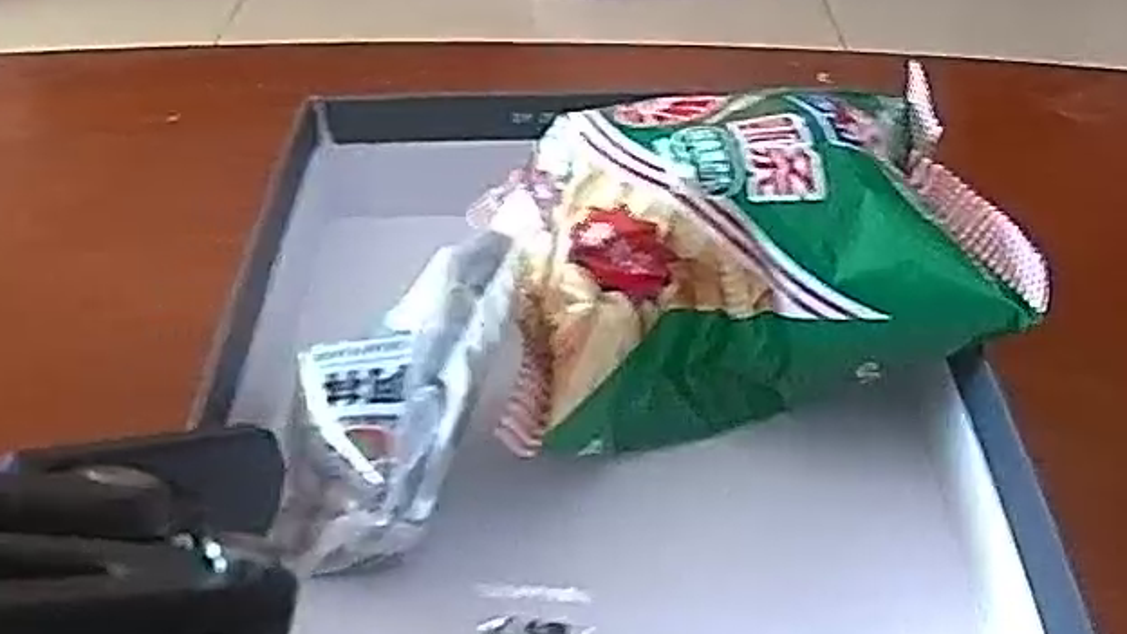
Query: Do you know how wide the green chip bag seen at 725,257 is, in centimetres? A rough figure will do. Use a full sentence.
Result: The green chip bag seen at 725,257 is approximately 7 cm in width.
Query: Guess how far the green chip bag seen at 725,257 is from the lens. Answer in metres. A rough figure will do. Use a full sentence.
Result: The green chip bag seen at 725,257 sits 0.28 m from the camera.
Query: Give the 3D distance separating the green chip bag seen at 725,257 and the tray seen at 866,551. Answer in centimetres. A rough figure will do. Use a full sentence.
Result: In the real scene, the green chip bag seen at 725,257 and the tray seen at 866,551 are separated by 7 cm, point to point.
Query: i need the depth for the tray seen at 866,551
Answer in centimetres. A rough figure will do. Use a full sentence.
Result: From where the picture was taken, the tray seen at 866,551 is about 28 cm away.
